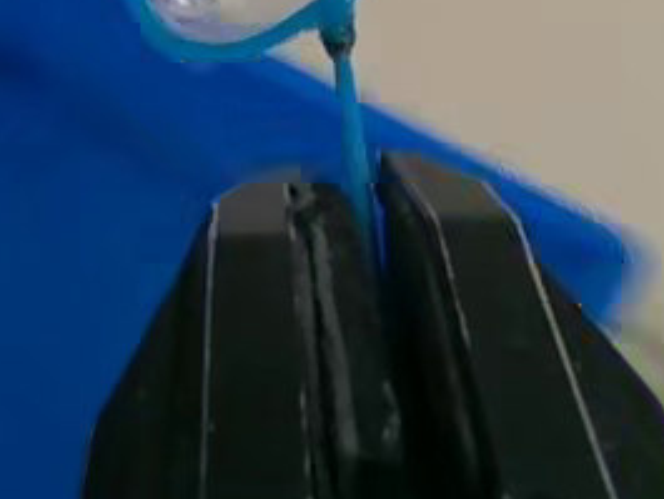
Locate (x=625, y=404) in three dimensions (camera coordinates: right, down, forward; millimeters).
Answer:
(18, 10, 64)

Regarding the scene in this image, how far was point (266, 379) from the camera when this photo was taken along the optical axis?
6.2cm

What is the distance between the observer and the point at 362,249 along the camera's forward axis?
0.075m

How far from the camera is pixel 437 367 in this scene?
0.065 m

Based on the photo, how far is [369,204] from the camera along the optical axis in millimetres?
83

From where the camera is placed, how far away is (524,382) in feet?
0.206

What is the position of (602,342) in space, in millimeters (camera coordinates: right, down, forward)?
(18, 6, 67)

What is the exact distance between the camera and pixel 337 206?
78 millimetres

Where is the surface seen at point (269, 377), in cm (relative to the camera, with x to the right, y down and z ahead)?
(-0.4, 0.8, 6.2)

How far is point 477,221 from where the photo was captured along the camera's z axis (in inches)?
2.95

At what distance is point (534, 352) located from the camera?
65 millimetres

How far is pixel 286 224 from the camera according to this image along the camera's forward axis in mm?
74
